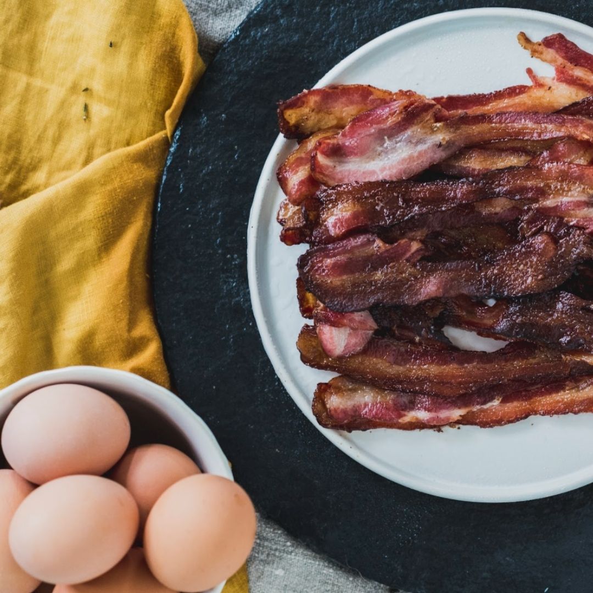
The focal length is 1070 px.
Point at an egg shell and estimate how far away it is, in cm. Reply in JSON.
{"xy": [73, 529], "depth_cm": 45.0}
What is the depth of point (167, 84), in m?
0.577
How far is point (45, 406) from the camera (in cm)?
47.5
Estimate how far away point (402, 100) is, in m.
0.536
